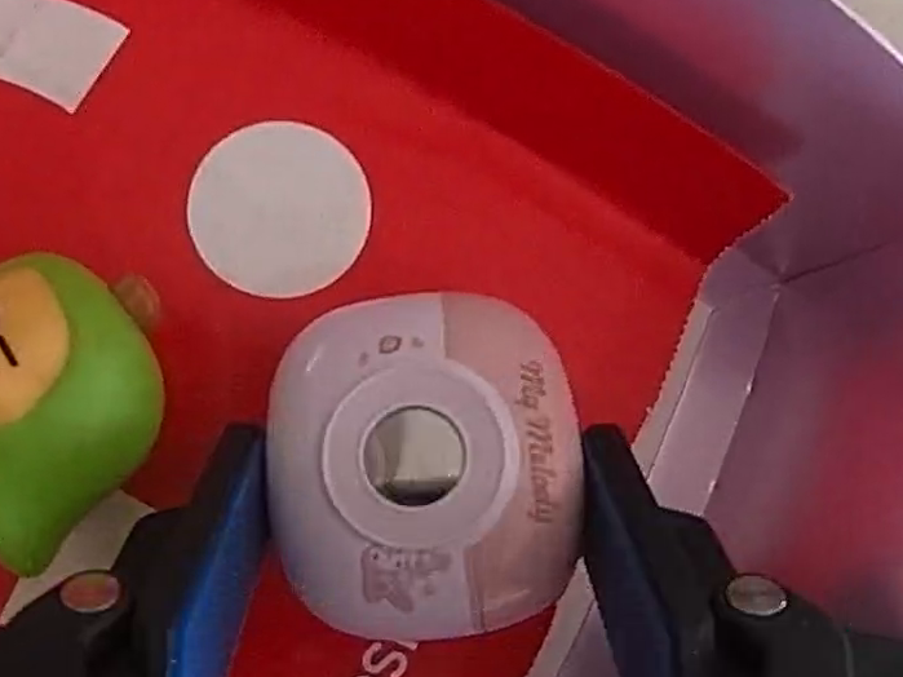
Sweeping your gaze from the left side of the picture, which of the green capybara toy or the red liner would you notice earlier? The green capybara toy
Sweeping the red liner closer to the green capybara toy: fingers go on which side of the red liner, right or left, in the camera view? Right
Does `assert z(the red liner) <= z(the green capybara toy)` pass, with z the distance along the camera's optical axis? No
